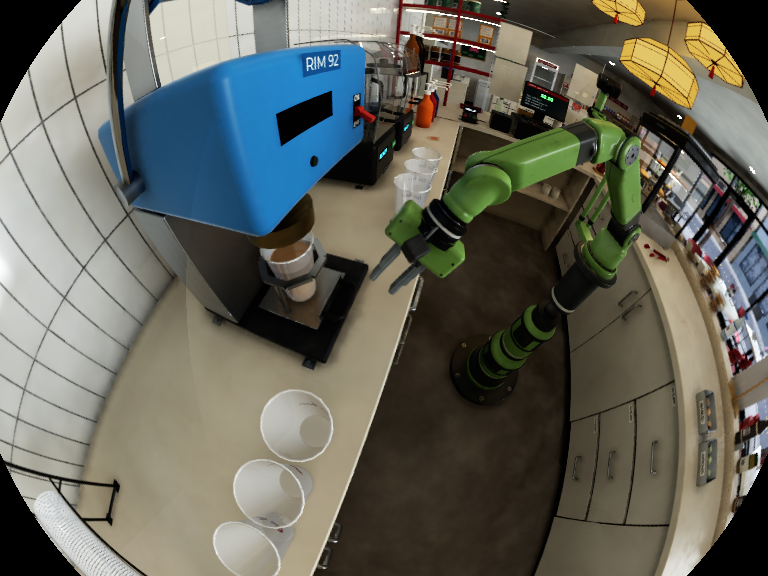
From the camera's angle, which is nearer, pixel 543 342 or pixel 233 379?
pixel 233 379

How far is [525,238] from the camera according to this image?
201.8 cm

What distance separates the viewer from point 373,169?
71.9 cm

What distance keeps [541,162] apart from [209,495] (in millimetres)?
730

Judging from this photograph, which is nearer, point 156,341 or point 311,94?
point 311,94

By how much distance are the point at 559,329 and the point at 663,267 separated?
0.883 m

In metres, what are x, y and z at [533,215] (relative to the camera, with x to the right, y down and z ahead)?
(1.404, -0.681, 2.013)

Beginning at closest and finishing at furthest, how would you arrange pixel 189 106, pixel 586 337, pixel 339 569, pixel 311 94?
1. pixel 189 106
2. pixel 311 94
3. pixel 339 569
4. pixel 586 337

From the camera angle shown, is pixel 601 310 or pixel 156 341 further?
pixel 601 310

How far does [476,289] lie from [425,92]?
4.182 feet

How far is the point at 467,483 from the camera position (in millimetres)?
941

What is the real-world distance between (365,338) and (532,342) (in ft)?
2.321

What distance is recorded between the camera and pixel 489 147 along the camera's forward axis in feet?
5.558

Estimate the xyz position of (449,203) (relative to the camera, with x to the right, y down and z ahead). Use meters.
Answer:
(0.082, -0.106, 0.297)

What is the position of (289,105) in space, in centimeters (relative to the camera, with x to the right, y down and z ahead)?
(-7.4, -14.2, 15.1)

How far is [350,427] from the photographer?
37.6cm

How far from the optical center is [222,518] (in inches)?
9.45

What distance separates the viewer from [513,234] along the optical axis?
2032 millimetres

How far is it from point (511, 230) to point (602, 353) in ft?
4.642

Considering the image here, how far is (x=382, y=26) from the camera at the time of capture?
1026 millimetres

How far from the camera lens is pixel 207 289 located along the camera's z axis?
0.354 meters

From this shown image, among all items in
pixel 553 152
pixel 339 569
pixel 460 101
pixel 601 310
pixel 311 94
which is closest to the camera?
pixel 311 94

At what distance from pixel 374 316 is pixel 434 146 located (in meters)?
0.931
